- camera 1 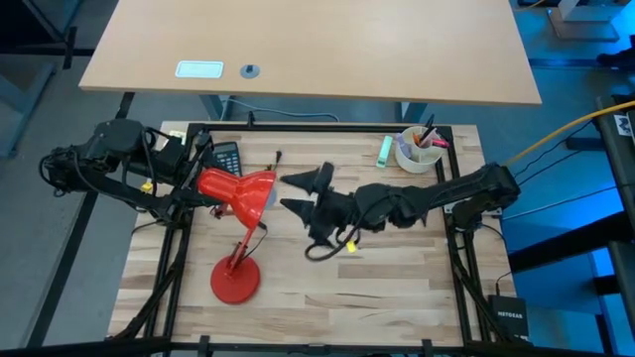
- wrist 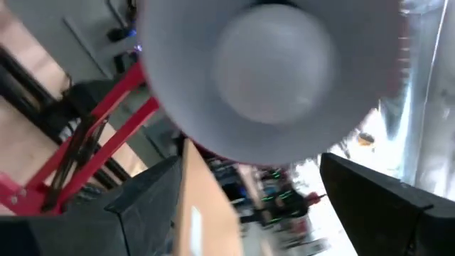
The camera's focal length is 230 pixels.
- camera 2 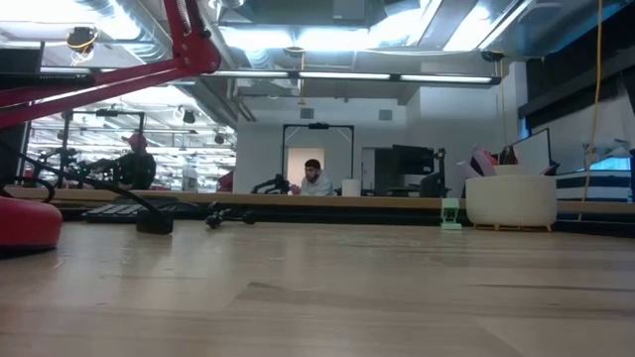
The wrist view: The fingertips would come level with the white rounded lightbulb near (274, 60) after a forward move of 0.044 metres.
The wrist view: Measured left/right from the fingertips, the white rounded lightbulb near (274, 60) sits 0.017 metres right.
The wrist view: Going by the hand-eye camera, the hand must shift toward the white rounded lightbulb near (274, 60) up.
